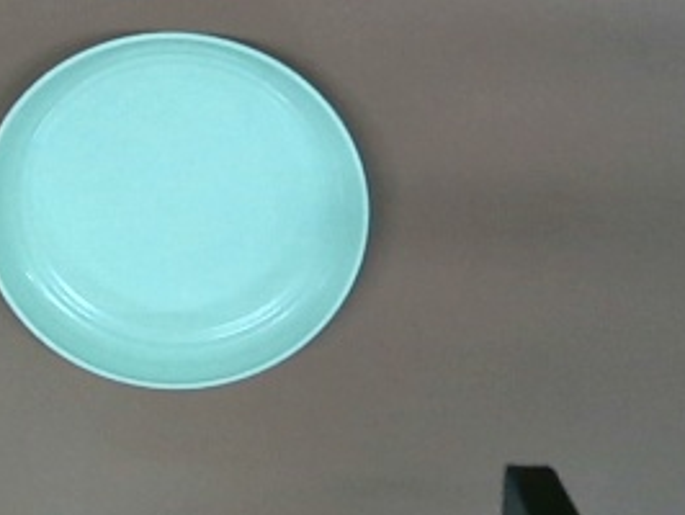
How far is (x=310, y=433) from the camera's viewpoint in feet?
1.97

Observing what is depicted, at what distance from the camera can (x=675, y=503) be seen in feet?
2.11

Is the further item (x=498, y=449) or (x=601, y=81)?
(x=498, y=449)

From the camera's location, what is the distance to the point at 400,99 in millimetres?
516

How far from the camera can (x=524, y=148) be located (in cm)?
53.4

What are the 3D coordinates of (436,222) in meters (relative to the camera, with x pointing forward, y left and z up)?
(0.549, -0.051, 0.020)

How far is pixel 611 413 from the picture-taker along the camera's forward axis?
612mm

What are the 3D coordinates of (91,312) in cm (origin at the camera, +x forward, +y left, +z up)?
(54.5, 13.7, -2.9)

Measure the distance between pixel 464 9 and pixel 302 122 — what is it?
101mm

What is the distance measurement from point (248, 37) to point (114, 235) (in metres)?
0.13

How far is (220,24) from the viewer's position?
0.49 m

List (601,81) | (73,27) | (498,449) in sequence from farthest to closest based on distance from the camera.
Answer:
1. (498,449)
2. (601,81)
3. (73,27)

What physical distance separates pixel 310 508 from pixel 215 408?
0.300 feet

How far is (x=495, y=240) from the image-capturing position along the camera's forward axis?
0.56 m

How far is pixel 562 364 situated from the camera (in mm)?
595

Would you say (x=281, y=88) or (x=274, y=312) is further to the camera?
(x=274, y=312)

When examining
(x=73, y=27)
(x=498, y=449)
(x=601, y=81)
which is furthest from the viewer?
(x=498, y=449)

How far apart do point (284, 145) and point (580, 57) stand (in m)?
0.16

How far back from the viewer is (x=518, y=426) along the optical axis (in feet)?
2.00

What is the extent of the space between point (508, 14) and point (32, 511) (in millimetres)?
400

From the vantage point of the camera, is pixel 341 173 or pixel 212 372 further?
pixel 212 372

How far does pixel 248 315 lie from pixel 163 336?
0.05 meters

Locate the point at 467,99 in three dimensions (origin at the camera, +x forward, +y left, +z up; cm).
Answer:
(52.0, -6.5, 8.3)
